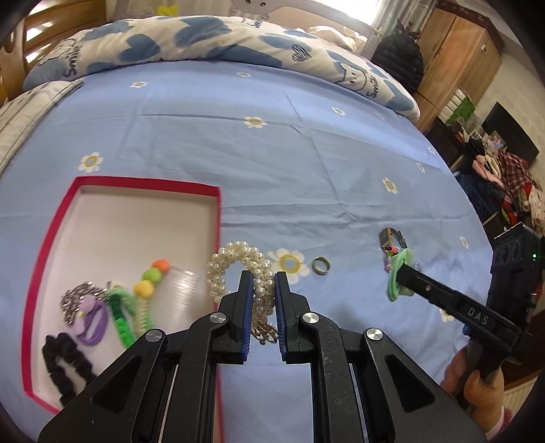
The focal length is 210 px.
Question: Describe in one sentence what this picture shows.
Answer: A black gripper reaches over a bed with a blue floral sheet, with a pearl strand near its jaws, a red-rimmed tray of colourful accessories on the left, and a hand holding another gripper on the right.

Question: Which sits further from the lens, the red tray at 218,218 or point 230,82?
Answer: Point 230,82.

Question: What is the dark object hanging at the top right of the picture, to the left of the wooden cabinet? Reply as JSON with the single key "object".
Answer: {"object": "black bag"}

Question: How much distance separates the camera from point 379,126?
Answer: 62.6cm.

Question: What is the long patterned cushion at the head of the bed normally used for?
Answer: Resting your head

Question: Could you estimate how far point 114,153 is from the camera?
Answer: 26.5cm.

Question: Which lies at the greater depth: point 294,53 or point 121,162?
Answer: Point 294,53.

